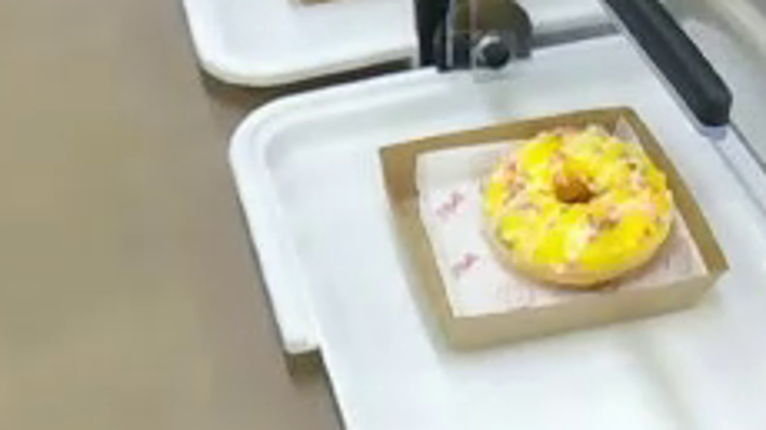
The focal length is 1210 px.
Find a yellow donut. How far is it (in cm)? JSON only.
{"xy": [577, 205], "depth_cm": 57.7}
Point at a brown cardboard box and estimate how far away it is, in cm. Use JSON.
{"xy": [601, 305], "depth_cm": 55.7}
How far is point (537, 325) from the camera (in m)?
0.559
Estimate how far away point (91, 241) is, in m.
0.639
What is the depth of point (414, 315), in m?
0.579
